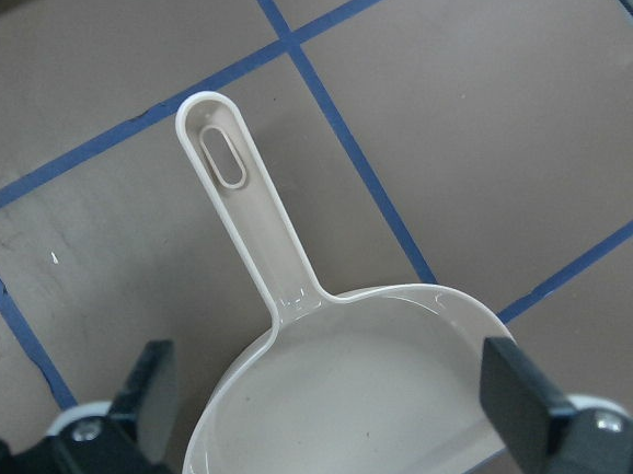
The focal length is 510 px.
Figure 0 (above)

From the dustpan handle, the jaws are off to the right as seen in the photo.
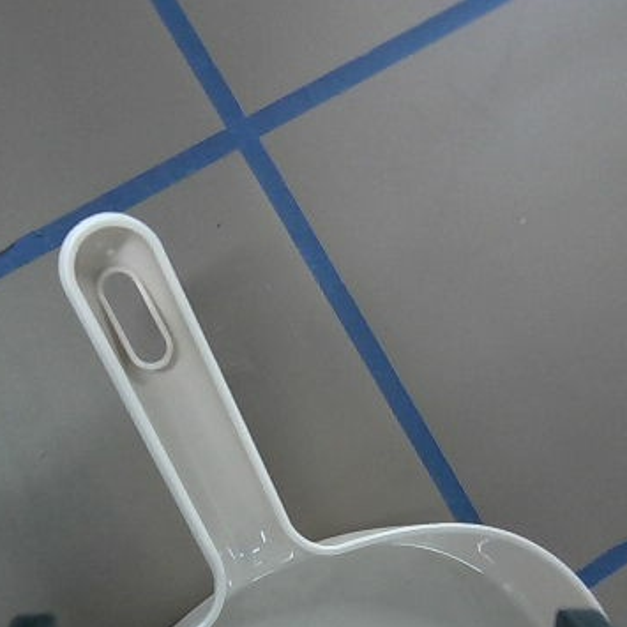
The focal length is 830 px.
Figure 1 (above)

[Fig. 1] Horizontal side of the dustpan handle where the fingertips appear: right
